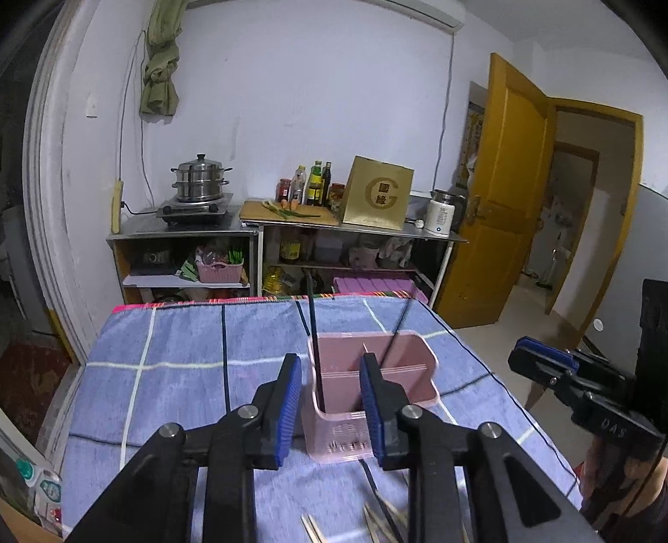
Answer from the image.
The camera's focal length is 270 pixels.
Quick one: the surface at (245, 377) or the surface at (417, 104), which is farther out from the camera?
The surface at (417, 104).

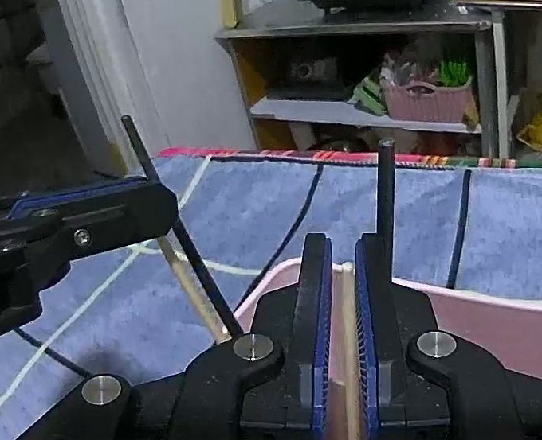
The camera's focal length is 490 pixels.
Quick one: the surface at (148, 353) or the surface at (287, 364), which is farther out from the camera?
The surface at (148, 353).

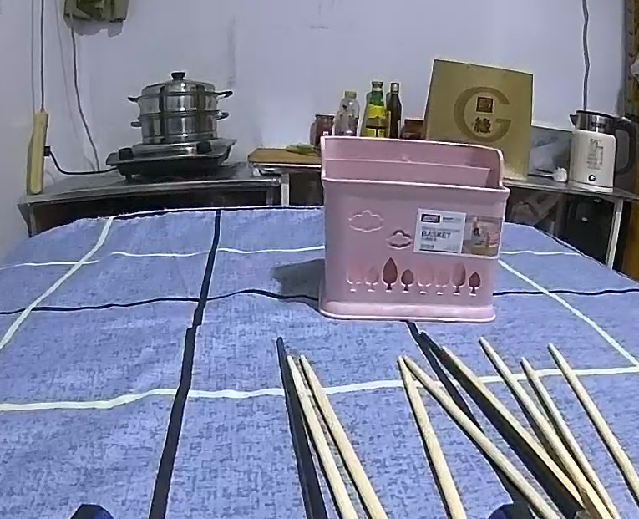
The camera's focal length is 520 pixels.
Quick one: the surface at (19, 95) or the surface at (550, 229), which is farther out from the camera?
The surface at (550, 229).

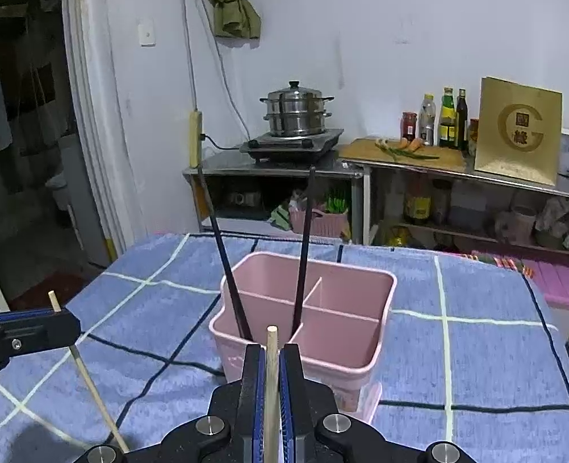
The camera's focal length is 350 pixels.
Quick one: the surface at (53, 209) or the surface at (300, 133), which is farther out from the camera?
The surface at (53, 209).

